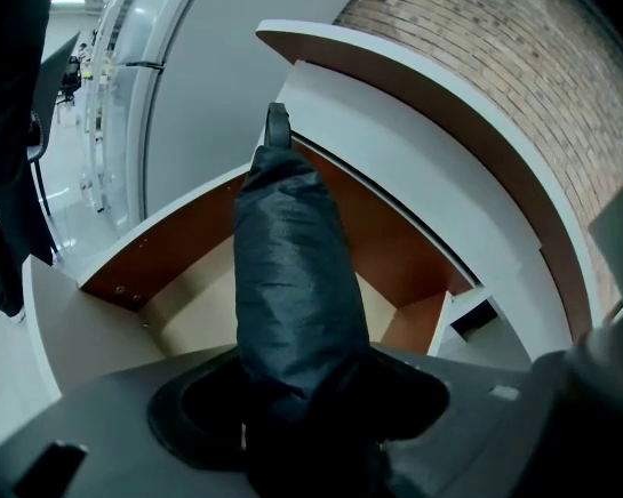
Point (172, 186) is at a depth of 0.451 meters.
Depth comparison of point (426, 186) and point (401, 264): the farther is point (401, 264).
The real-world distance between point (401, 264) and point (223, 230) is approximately 0.253 meters.
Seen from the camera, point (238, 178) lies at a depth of 0.190 meters.
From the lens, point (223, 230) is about 0.237 meters away.
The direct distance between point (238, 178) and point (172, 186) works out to 0.464 meters.
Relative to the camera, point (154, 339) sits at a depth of 0.162 meters.
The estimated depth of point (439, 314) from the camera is 0.165 meters.
